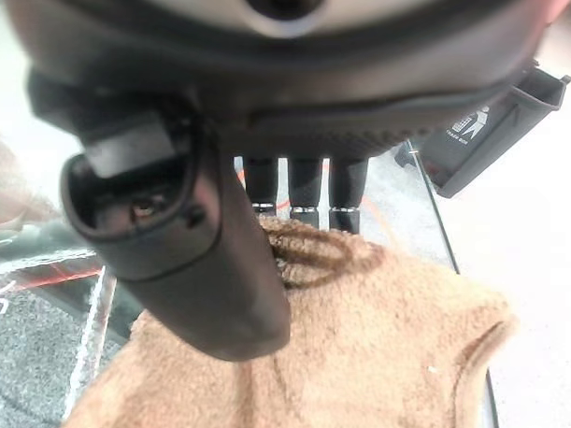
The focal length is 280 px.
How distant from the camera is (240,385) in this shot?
0.107 metres

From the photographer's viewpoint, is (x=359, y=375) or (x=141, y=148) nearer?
(x=141, y=148)

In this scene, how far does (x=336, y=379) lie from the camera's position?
110 mm

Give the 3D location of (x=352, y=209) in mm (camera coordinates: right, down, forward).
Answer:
(30, -2, 128)

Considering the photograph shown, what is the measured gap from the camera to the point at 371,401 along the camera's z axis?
108 millimetres

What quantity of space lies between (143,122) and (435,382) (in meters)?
0.131

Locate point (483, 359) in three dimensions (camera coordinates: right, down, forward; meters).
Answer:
(0.077, 0.057, 0.108)

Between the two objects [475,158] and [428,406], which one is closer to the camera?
[428,406]

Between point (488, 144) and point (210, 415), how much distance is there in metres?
0.724

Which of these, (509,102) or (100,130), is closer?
(100,130)

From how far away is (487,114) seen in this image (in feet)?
1.933

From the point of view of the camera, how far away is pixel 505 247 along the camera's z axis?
2.459ft

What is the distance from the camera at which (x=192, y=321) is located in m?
0.065

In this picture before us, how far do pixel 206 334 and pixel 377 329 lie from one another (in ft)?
0.247

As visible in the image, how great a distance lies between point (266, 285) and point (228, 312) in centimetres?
1.3

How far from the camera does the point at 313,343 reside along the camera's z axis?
114mm

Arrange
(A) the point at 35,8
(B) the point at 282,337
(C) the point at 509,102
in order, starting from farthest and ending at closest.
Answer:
(C) the point at 509,102 > (B) the point at 282,337 > (A) the point at 35,8

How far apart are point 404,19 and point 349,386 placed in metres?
0.118

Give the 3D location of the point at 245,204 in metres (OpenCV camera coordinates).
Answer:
(-0.010, -0.002, 0.068)

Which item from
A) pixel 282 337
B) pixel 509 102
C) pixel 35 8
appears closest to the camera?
pixel 35 8

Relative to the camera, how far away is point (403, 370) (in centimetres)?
11.1

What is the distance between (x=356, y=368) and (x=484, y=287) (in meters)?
0.064

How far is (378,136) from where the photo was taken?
6.6 cm
